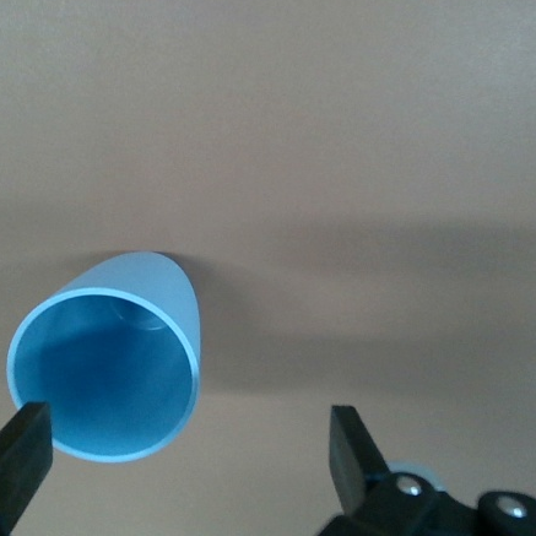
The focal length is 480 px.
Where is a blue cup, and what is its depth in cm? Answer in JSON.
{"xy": [107, 351], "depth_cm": 26.8}
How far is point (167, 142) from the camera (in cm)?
27.0
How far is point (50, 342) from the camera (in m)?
0.23
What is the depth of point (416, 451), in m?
0.32
